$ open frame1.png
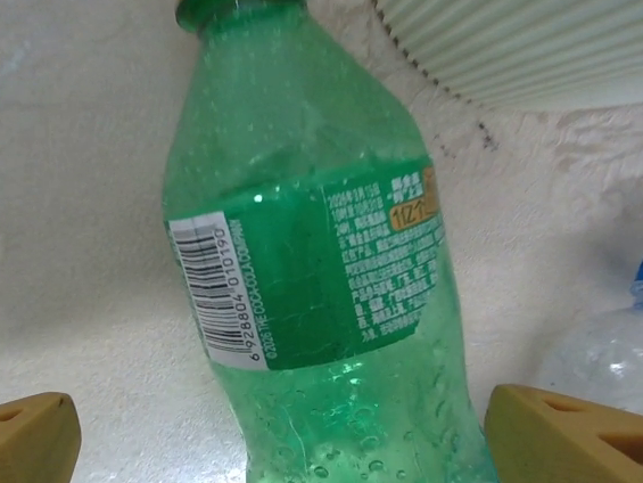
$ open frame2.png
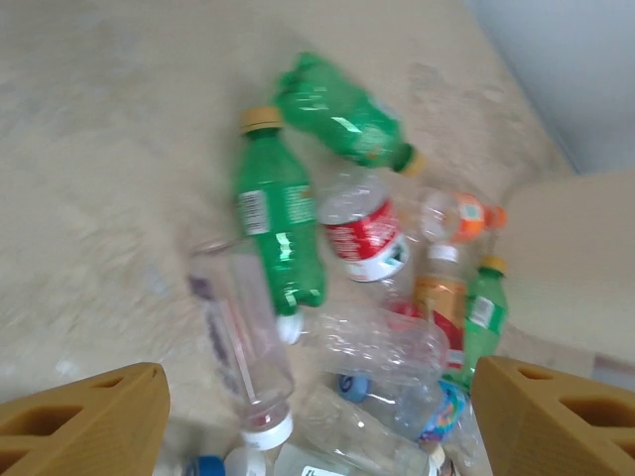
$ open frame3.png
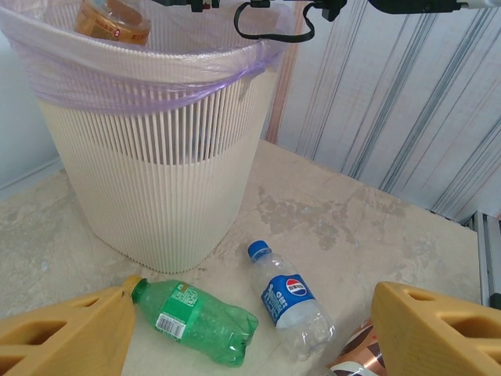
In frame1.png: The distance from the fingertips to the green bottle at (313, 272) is 3.4 cm.
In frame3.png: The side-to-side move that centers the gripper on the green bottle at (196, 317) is 5.5 cm to the left.
